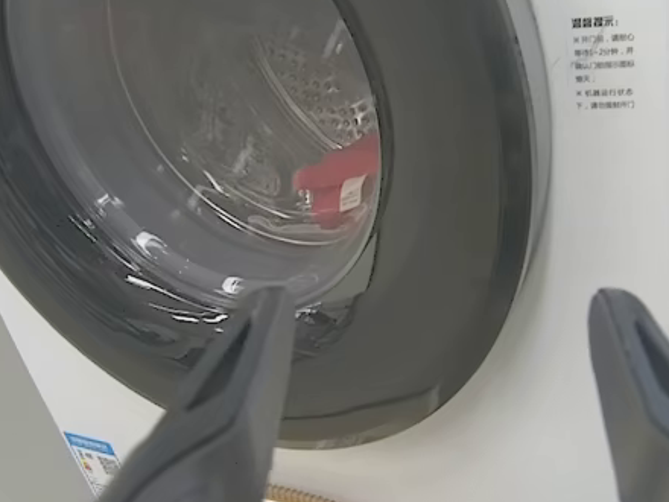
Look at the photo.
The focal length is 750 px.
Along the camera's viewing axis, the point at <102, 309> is 0.562 metres out.
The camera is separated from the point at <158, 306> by 0.545 metres.
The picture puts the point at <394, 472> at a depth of 0.535 metres.
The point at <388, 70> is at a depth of 0.334 metres.
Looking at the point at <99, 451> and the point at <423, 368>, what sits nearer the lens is the point at <423, 368>.
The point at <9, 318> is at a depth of 0.676 metres.
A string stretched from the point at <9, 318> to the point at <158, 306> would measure 0.203 metres.
